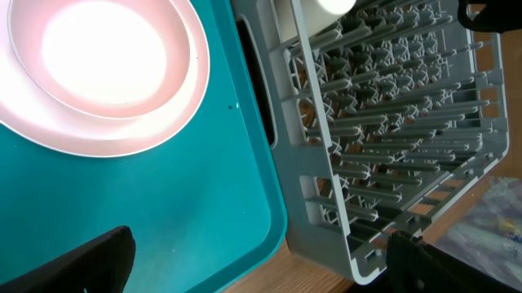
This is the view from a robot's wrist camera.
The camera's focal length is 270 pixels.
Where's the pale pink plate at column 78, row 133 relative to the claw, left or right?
Left

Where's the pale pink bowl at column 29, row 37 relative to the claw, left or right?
Left

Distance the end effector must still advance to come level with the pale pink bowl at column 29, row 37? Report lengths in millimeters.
156 mm

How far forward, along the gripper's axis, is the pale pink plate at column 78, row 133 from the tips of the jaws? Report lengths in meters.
0.139 m

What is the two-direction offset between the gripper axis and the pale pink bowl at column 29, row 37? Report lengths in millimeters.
Left: 185 mm and up: 58 mm

